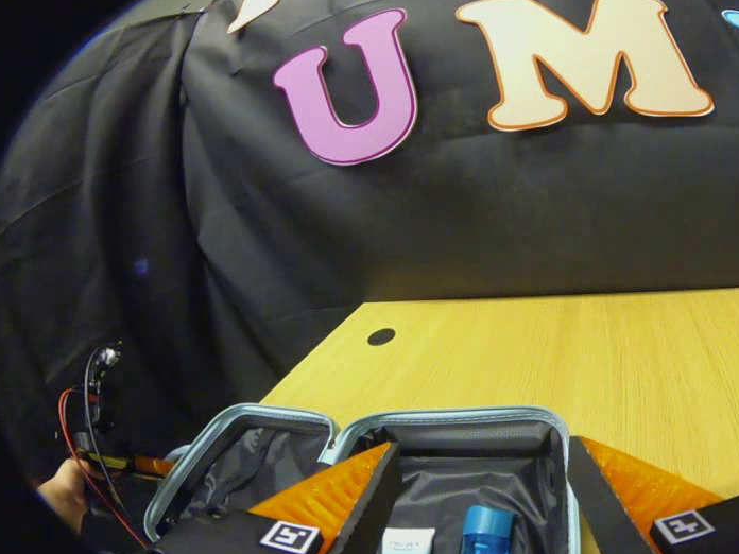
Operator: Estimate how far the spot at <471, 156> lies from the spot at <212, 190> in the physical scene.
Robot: About 26.5 inches.
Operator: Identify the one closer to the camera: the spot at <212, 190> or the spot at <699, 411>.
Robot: The spot at <699, 411>.
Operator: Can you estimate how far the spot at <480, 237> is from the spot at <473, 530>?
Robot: About 19.9 inches.
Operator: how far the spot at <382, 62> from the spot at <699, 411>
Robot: About 29.7 inches.
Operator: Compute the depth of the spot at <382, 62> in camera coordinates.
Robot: About 19.1 inches.
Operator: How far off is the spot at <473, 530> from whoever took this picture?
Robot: About 7.8 inches.
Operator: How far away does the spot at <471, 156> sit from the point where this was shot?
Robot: About 19.9 inches.
